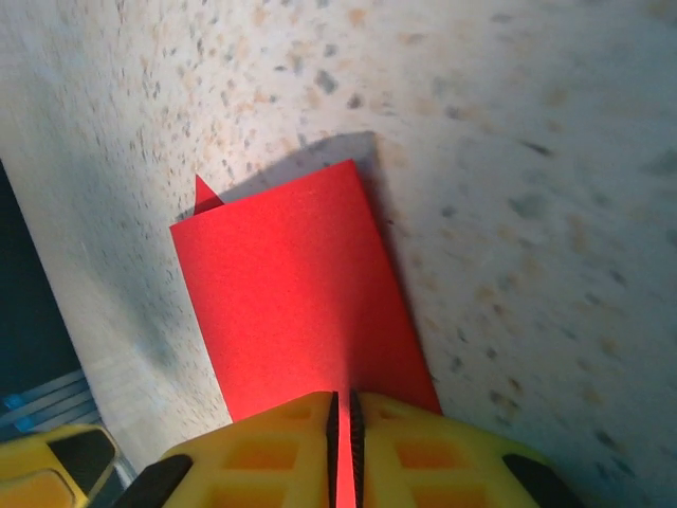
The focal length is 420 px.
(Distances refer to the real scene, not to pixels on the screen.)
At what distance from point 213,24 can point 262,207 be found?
1.64 inches

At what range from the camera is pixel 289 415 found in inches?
3.03

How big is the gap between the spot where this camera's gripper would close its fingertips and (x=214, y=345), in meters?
0.067

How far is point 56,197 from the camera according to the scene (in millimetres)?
307

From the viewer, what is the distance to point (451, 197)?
6.1 cm

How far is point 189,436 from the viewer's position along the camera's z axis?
0.232 meters

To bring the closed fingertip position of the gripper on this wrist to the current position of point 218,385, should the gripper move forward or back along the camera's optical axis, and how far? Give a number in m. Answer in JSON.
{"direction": "forward", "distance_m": 0.073}

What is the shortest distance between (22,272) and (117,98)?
0.565m

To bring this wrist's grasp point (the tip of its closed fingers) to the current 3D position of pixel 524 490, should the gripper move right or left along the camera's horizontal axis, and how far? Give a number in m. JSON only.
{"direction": "right", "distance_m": 0.023}

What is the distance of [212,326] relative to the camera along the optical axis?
0.457 ft

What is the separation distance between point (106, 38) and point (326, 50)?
0.361 ft

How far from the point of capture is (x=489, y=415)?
0.224 ft

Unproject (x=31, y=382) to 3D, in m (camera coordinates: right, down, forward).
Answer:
(-0.445, 0.179, 0.590)

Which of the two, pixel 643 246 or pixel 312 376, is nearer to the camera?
pixel 643 246

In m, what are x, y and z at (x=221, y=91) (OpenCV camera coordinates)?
(-0.028, -0.039, 0.097)

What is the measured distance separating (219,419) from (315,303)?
0.384 feet

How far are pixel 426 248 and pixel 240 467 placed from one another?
0.154 feet

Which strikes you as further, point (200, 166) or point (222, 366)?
point (222, 366)

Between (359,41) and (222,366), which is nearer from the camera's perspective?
(359,41)

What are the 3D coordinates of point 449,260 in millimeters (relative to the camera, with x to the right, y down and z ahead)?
(17, 0, 65)

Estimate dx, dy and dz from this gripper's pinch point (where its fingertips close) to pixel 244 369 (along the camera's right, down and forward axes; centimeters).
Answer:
(-3.2, 0.1, 3.8)

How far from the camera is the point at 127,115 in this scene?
0.479 feet

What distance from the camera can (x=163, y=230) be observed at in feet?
0.512

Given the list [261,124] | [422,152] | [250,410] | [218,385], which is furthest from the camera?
[218,385]

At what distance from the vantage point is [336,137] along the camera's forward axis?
0.074m

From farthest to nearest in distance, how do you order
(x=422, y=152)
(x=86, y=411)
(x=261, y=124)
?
(x=86, y=411) → (x=261, y=124) → (x=422, y=152)

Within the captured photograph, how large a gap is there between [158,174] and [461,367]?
0.121 m
